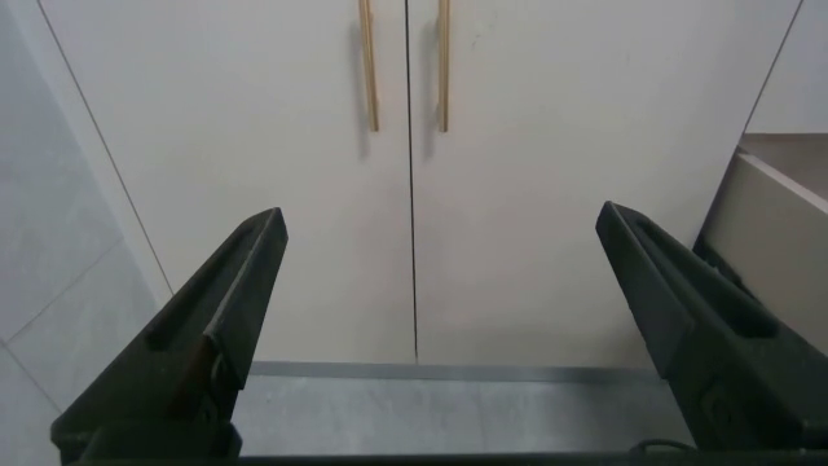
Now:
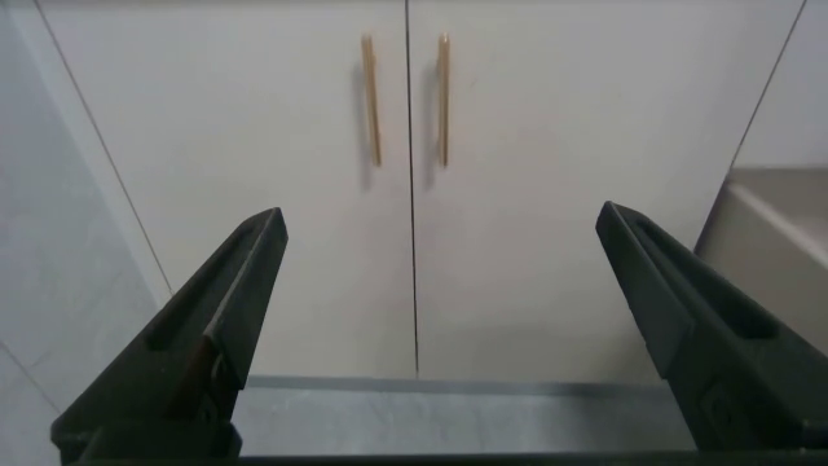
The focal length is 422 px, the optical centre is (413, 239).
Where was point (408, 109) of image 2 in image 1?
[406, 74]
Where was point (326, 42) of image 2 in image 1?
out of view
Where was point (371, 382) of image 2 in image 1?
[369, 369]
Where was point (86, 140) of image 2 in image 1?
[72, 109]
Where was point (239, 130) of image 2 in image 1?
[232, 97]
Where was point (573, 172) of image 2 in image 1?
[578, 142]
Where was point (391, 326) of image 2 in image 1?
[389, 308]
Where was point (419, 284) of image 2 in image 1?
[419, 262]
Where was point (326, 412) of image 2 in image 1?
[323, 400]
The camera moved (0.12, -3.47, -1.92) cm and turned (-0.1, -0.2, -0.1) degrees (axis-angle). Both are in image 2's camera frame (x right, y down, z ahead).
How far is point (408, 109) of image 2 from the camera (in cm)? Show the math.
Same point in image 1: (406, 74)
Lens distortion: small
With the camera's turn undone = (406, 74) rotated by (0.1, 0.2, 0.1) degrees = (408, 73)
Parallax in y = 73 - 109 = -36 px
Pixels from centre = 73 - 239 = -166 px
Depth = (focal length * move down - pixels from centre * move ahead) / parallax = (422 * (-3.47) - (-166) * (-1.92)) / (-36) = (-1464.34 - 318.72) / (-36) = -1783.06 / (-36) = 49.5 cm
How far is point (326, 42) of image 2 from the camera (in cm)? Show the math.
Same point in image 1: out of view, so can't triangulate
Depth by eye: about 44.6 cm
